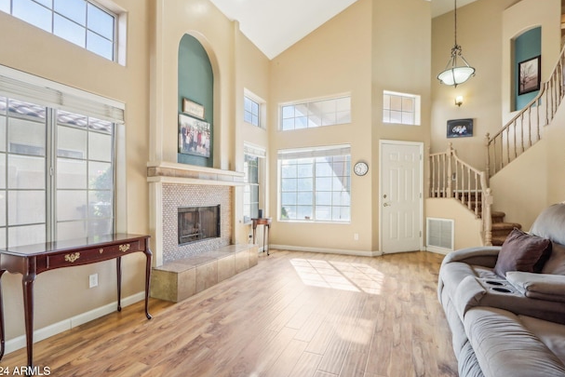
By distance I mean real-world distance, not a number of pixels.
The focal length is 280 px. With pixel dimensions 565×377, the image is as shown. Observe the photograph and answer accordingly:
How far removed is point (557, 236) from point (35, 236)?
419cm

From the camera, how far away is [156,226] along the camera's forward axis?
3171 mm

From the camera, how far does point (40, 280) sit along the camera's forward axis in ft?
7.29

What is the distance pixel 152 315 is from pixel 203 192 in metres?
1.78

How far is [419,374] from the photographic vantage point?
5.99 ft

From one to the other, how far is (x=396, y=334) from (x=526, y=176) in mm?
3880

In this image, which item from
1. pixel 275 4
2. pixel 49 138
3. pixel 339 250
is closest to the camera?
pixel 49 138

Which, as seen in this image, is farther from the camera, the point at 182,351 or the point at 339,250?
the point at 339,250

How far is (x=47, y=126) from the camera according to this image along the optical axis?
2.38 meters

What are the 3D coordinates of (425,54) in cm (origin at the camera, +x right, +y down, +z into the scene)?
(284, -266, 555)

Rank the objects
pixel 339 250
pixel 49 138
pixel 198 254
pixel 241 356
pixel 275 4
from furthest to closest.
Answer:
1. pixel 339 250
2. pixel 275 4
3. pixel 198 254
4. pixel 49 138
5. pixel 241 356

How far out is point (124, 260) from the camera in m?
2.88

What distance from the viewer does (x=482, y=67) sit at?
602 centimetres

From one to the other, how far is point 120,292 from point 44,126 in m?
1.70

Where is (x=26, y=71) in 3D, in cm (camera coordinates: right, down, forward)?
(-197, -90, 213)

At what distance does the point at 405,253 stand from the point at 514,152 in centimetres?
284

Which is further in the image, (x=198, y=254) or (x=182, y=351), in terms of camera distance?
(x=198, y=254)

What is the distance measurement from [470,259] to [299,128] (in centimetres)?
388

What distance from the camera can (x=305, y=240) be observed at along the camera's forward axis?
5.65 m

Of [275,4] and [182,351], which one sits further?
[275,4]

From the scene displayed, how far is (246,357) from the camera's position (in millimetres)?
2014

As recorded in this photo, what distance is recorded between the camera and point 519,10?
5.53 metres

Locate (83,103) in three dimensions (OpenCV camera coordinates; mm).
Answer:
(-1814, -771, 2527)
